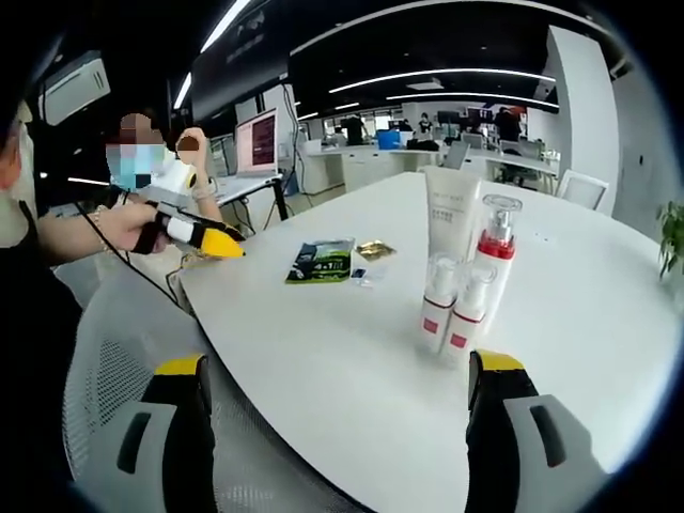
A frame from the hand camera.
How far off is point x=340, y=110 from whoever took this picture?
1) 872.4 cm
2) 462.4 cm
2
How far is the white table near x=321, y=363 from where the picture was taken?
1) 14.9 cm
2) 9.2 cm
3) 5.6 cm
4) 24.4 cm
4
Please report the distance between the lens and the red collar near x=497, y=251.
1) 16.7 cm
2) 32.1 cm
1
